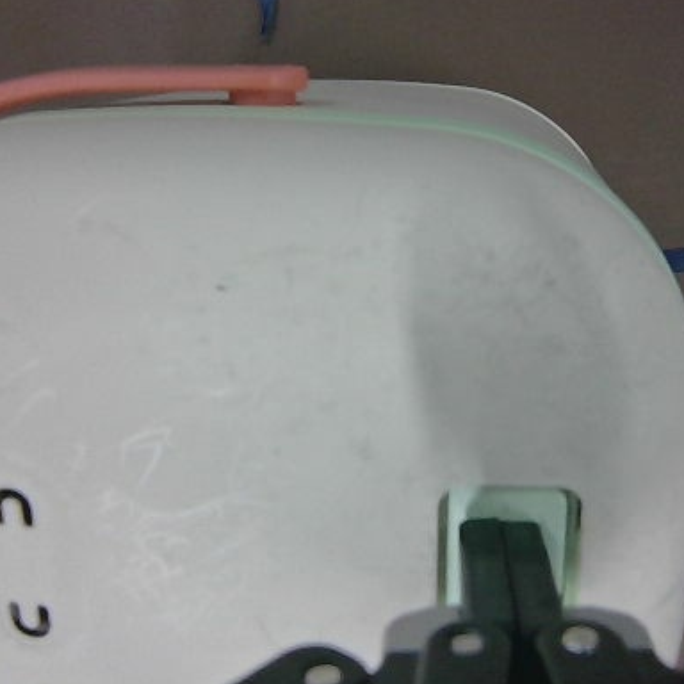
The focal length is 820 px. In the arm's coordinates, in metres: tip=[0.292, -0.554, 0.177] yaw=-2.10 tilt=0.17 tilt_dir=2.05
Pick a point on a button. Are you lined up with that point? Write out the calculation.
Button: pixel (510, 503)
Where the gripper would land: (513, 314)
Gap right in the picture ≈ 0.001 m
Gap up in the picture ≈ 0.022 m (measured in the arm's xy plane; from this camera angle, the point appears below the landing spot)
Picture right, in the arm's axes = (cos(yaw), sin(yaw)) = (cos(-2.10), sin(-2.10)) = (-0.505, -0.863)
Picture up, in the arm's axes = (-sin(yaw), cos(yaw)) = (0.863, -0.505)
Move = gap right × picture right + gap up × picture up = 0.001 × (-0.505, -0.863) + 0.022 × (0.863, -0.505) = (0.018, -0.012) m
Goal = tip + move = (0.292, -0.554) + (0.018, -0.012) = (0.310, -0.566) m
Length of the move = √(0.018² + (-0.012)²) = 0.022 m
Lined up (within 0.02 m)? 0.022 ≥ 0.02, so no
